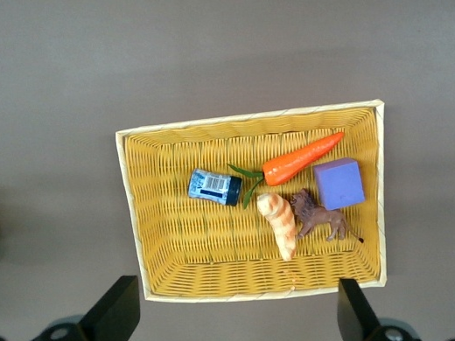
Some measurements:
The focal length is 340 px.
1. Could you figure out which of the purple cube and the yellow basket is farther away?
The yellow basket
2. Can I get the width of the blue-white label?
1.6 inches
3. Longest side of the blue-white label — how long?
2.3 inches
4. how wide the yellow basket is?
14.9 inches
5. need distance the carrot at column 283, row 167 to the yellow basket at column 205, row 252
8.1 inches
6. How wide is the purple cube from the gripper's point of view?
2.5 inches
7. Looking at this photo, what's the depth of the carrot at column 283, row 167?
20.5 inches
